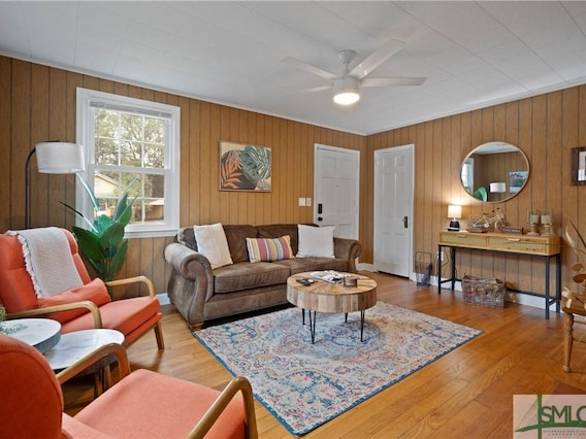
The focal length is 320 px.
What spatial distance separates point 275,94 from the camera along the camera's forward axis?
3816mm

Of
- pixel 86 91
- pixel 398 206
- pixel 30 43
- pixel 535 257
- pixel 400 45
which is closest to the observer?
pixel 400 45

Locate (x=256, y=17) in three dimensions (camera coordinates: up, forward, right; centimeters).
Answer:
(145, 226, -26)

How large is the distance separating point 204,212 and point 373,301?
239 centimetres

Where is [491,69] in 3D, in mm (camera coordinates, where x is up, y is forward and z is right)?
(1475, 3139, 1948)

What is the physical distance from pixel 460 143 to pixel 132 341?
4550mm

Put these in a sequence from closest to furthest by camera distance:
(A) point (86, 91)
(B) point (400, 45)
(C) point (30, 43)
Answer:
(B) point (400, 45) < (C) point (30, 43) < (A) point (86, 91)

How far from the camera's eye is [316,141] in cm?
515

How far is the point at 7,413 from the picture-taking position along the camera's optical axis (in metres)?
0.52

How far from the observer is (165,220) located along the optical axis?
3.79m

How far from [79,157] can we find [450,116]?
458 centimetres

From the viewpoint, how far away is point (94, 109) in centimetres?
331

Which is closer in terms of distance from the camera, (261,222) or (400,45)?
(400,45)

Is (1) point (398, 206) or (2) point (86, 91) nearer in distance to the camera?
(2) point (86, 91)

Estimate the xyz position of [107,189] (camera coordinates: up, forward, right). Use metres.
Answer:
(0.33, 3.41, -2.02)

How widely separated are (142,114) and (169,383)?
319 cm

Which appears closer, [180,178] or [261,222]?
[180,178]

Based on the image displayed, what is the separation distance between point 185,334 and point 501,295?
3.53 metres

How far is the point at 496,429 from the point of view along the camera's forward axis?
1669mm

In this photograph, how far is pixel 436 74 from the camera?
324cm

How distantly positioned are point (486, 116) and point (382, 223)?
2.20 metres

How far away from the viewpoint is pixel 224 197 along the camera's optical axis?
4.18m

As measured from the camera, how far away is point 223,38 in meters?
2.54
